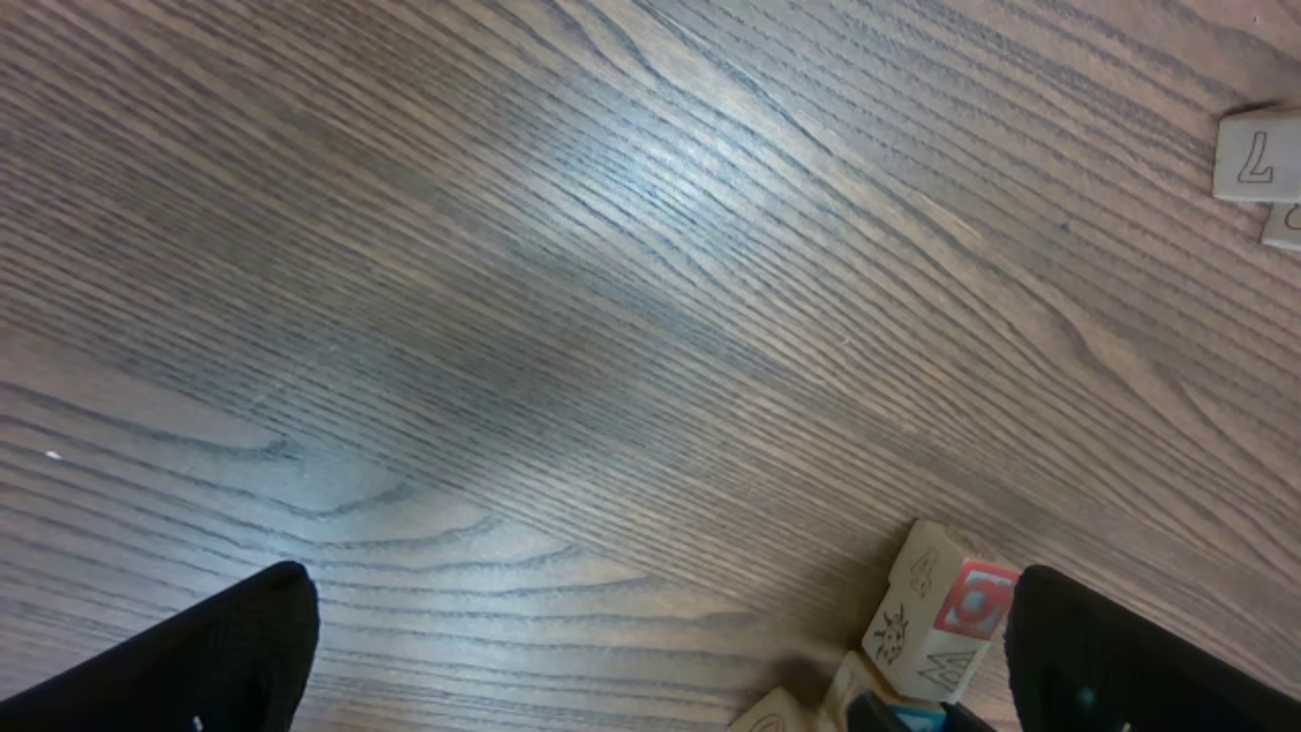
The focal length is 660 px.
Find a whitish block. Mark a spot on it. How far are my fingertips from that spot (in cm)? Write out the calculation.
Where the fingertips would meet: pixel (646, 601), depth ≈ 9.5 cm
Whitish block: pixel (1257, 149), depth ≈ 22.9 cm
Ahead = object depth - fingertip depth = 22.9 - 9.5 = 13.4 cm
Right of the fingertips ≈ 21.3 cm
Down from the fingertips ≈ -11.0 cm
Distance = √(ahead² + right² + down²) = √(13.4² + 21.3² + (-11.0)²) = 27.5 cm
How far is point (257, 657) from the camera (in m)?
0.077
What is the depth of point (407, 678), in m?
0.236
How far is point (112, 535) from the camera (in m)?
0.200
